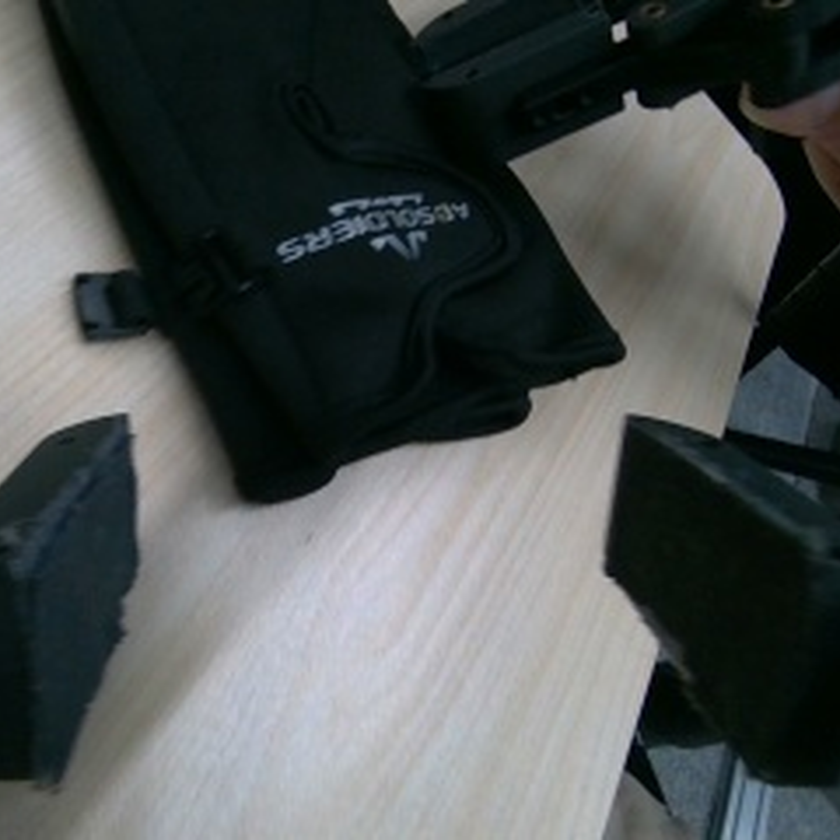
Prompt: Report the depth value at the small black clip at (x=113, y=302). Answer in centimetres. Round it.
Response: 15 cm

